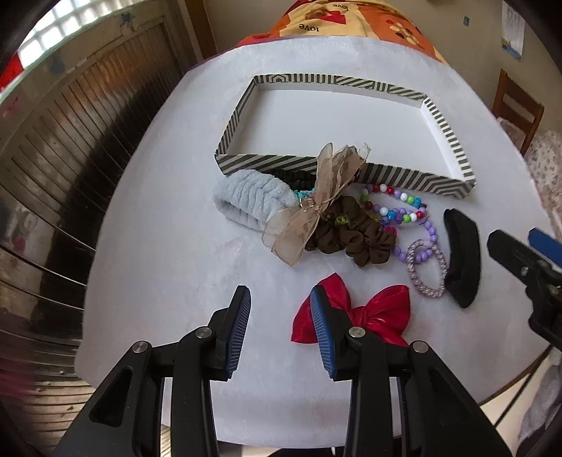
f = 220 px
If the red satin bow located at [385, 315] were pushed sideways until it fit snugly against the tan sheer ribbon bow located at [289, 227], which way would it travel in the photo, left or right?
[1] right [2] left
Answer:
2
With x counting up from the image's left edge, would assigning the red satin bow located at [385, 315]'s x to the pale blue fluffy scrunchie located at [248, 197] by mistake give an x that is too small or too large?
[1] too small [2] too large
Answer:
2
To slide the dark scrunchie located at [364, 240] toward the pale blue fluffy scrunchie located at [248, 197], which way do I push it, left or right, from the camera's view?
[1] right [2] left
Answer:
2
